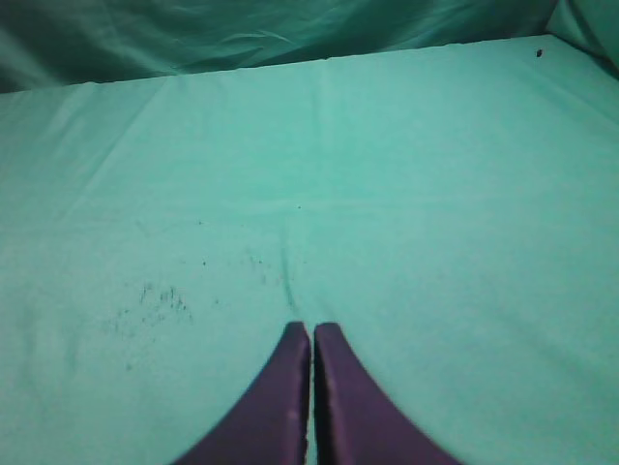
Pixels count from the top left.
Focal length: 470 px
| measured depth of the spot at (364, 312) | 30.4 cm |
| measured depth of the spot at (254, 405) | 7.7 cm |
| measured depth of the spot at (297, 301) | 31.7 cm |
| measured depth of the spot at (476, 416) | 24.2 cm |
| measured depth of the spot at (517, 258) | 32.4 cm |
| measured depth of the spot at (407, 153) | 44.8 cm |
